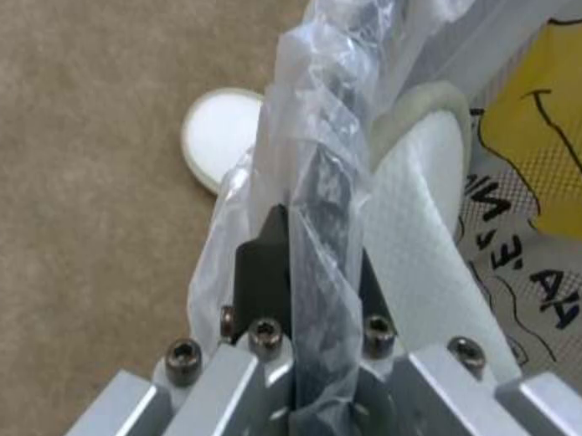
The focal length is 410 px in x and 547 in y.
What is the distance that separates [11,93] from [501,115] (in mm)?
489

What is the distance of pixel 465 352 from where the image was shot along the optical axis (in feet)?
0.316

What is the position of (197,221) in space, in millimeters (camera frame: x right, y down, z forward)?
(-102, 3, 434)

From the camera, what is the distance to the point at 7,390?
330mm

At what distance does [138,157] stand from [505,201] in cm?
36.2

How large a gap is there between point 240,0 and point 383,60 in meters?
0.502

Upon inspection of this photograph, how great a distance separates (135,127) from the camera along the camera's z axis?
1.514 ft

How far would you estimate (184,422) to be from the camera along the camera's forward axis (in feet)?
0.232

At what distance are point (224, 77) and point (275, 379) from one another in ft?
1.527

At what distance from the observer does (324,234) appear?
104mm

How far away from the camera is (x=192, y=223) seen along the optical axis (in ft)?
1.414

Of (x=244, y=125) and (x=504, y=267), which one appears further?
(x=244, y=125)

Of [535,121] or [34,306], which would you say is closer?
[535,121]

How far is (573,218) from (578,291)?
0.111 feet

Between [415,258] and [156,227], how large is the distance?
12.73 inches

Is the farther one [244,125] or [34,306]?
[244,125]

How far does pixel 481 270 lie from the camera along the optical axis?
0.873ft

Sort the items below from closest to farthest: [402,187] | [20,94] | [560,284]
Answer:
[402,187]
[560,284]
[20,94]

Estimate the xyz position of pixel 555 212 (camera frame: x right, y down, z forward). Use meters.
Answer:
(0.138, -0.002, 0.224)

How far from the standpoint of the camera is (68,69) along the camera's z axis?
47.2 centimetres

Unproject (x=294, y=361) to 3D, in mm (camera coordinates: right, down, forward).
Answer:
(1, 26, 97)

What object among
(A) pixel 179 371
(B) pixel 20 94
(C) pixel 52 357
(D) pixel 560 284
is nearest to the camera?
(A) pixel 179 371

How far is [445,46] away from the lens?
6.95 inches
